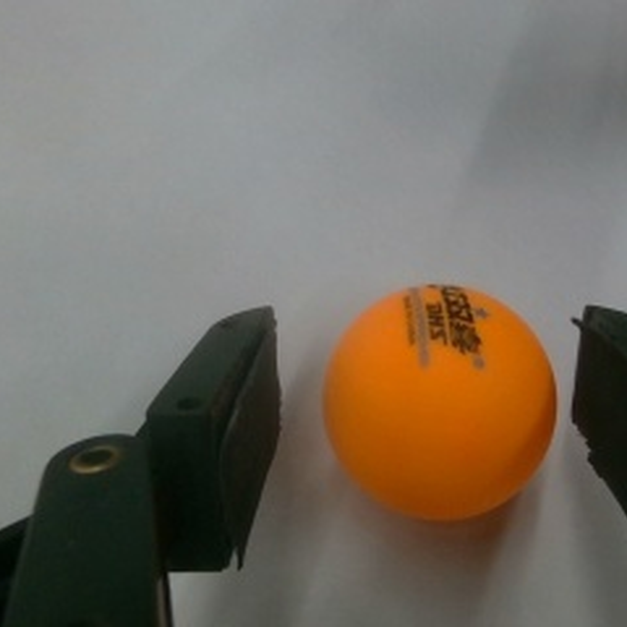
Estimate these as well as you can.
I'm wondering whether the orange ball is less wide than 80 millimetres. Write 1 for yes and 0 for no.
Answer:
1
